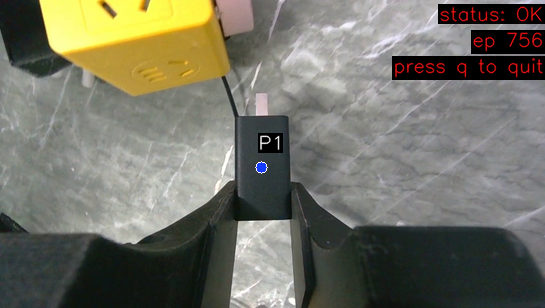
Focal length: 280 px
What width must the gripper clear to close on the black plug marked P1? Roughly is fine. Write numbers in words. one inch
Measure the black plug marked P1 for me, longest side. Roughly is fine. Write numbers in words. two inches
